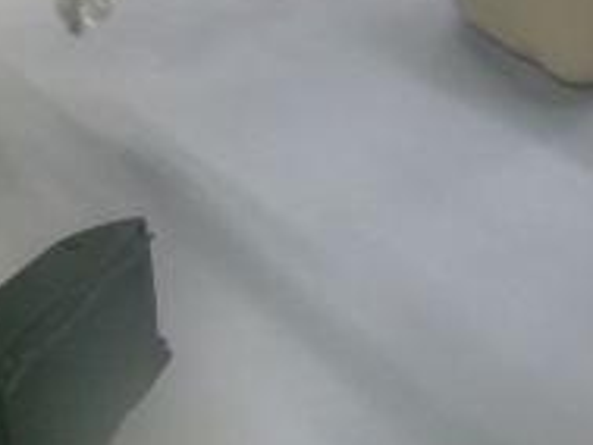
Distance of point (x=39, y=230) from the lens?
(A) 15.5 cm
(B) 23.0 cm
B
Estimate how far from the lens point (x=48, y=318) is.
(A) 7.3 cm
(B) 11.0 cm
A
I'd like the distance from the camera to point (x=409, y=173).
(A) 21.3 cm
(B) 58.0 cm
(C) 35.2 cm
A
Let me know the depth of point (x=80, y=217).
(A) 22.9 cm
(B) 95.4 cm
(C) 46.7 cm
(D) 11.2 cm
A
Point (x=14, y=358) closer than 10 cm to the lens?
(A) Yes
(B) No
A
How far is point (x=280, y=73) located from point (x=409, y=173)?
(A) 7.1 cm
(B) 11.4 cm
A
